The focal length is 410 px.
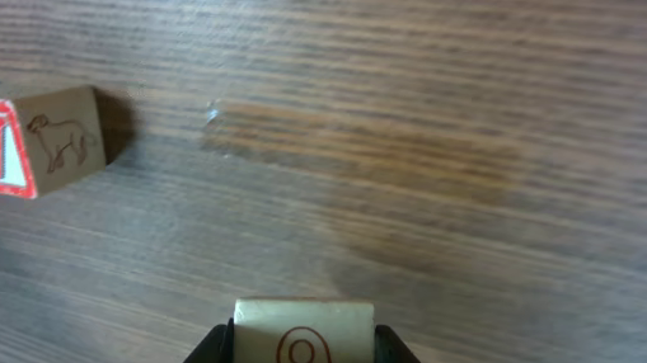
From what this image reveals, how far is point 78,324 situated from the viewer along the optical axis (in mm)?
178

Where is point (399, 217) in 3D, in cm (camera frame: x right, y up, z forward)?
(2.2, -1.1, 12.2)

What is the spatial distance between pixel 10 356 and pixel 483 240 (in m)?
0.24

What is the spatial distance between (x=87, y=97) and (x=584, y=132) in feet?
0.47

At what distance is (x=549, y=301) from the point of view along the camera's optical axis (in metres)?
0.12

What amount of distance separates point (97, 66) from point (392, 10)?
9.3 centimetres

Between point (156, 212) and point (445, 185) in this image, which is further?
point (156, 212)

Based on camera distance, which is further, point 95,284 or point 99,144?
point 95,284

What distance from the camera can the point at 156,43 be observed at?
122 millimetres

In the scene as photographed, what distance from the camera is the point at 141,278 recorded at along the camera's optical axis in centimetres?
15.8

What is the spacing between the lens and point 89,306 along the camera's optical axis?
0.564ft

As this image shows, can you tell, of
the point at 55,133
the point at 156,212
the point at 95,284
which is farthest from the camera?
the point at 95,284

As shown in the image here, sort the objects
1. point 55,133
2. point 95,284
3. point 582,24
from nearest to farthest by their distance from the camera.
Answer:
point 582,24 < point 55,133 < point 95,284

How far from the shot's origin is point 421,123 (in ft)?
0.36

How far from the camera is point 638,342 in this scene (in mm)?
118

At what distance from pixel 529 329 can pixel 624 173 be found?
5.2 centimetres

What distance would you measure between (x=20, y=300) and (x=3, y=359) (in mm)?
51

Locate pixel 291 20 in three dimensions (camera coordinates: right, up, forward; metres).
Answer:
(-0.009, 0.043, 0.110)

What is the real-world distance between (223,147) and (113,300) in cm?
9.1

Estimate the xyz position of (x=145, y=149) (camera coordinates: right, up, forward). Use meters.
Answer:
(-0.060, 0.011, 0.136)

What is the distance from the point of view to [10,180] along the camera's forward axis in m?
0.12

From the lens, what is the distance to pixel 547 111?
4.03 inches

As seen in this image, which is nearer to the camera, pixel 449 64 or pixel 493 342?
pixel 449 64
